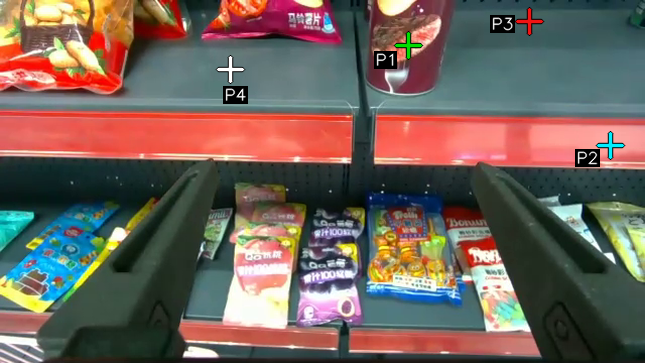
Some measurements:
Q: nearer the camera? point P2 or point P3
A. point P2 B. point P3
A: A. point P2
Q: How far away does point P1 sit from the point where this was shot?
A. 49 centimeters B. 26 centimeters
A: B. 26 centimeters
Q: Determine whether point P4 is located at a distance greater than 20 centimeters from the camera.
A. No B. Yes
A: B. Yes
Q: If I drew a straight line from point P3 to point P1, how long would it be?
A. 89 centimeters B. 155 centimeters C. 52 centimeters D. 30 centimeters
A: D. 30 centimeters
